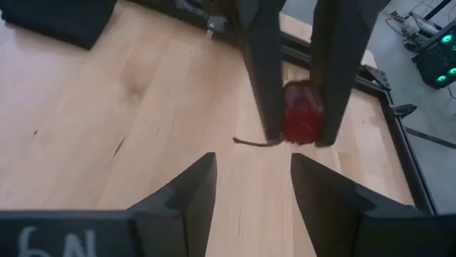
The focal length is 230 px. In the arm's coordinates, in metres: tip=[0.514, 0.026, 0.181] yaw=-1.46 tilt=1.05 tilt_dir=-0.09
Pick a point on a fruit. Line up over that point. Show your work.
Fruit: pixel (301, 111)
Going straight down, the gripper lands at: (179, 243)
Offset right in the picture ≈ 0.008 m
Offset up in the picture ≈ 0.009 m
Picture right, in the arm's axes = (cos(yaw), sin(yaw)) = (cos(-1.46), sin(-1.46)) = (0.111, -0.994)
Picture up, in the arm's axes = (-sin(yaw), cos(yaw)) = (0.994, 0.111)
Move = offset right · picture right + offset up · picture up = 0.008 · (0.111, -0.994) + 0.009 · (0.994, 0.111) = (0.010, -0.007) m
Target = tip + move = (0.514, 0.026) + (0.010, -0.007) = (0.524, 0.019) m
Distance to move = √(0.010² + (-0.007)²) = 0.012 m
Lined up before the move (within 0.02 m)? 0.012 < 0.02, so yes
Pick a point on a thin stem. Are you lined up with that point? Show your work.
Thin stem: pixel (249, 143)
Going straight down, the gripper lands at: (179, 243)
Offset right in the picture ≈ 0.083 m
Offset up in the picture ≈ 0.140 m
Picture right, in the arm's axes = (cos(yaw), sin(yaw)) = (cos(-1.46), sin(-1.46)) = (0.111, -0.994)
Picture up, in the arm's axes = (-sin(yaw), cos(yaw)) = (0.994, 0.111)
Move = offset right · picture right + offset up · picture up = 0.083 · (0.111, -0.994) + 0.140 · (0.994, 0.111) = (0.148, -0.067) m
Target = tip + move = (0.514, 0.026) + (0.148, -0.067) = (0.662, -0.041) m
Distance to move = √(0.148² + (-0.067)²) = 0.162 m
Lined up (within 0.02 m)? 0.162 ≥ 0.02, so no
